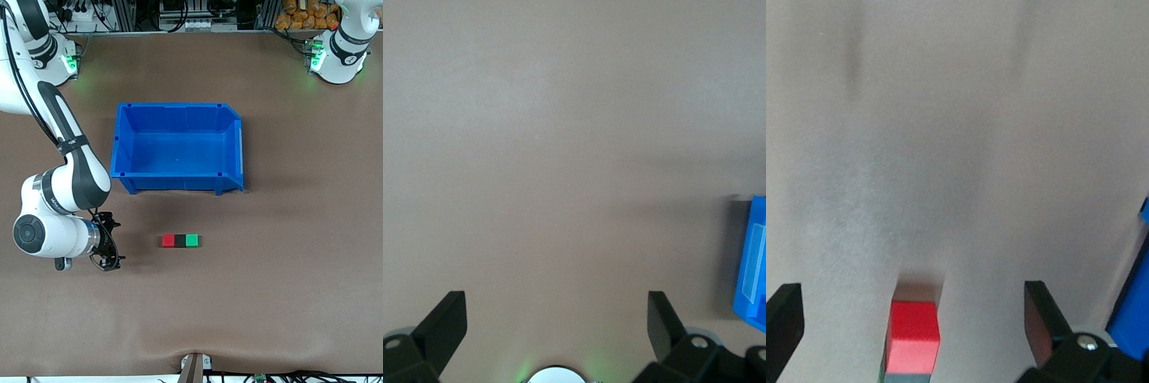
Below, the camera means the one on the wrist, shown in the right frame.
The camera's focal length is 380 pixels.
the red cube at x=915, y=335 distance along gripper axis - 0.092m
